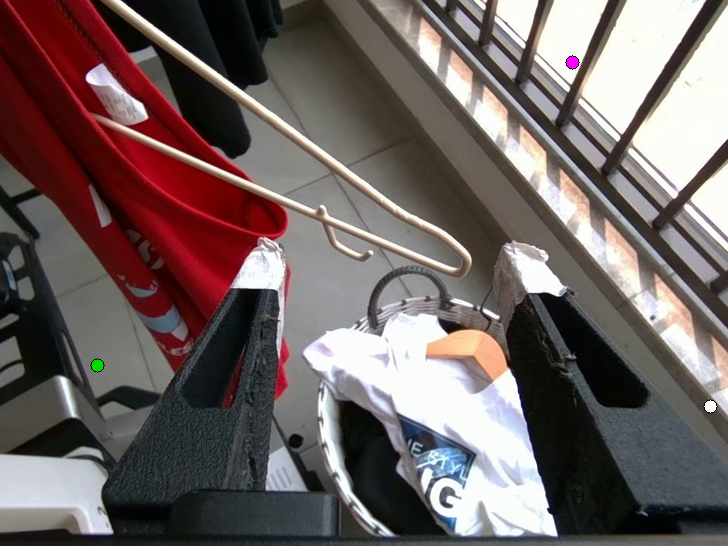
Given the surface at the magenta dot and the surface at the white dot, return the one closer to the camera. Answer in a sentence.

It's the surface at the white dot.

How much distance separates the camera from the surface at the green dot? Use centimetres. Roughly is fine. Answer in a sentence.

It's about 111 cm away.

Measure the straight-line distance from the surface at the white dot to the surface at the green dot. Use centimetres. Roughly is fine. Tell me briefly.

roughly 120 cm

